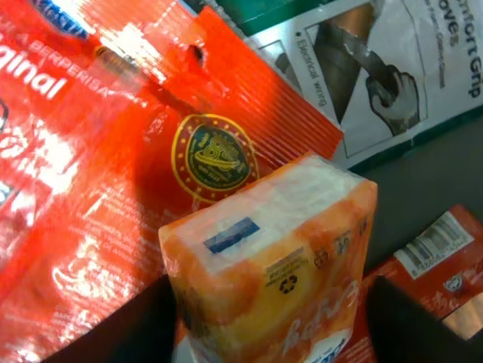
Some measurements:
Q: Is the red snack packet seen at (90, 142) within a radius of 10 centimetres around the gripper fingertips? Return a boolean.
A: True
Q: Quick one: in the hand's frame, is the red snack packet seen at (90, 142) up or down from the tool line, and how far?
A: 4.1 centimetres up
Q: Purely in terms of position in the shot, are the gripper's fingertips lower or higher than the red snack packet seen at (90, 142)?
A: Lower
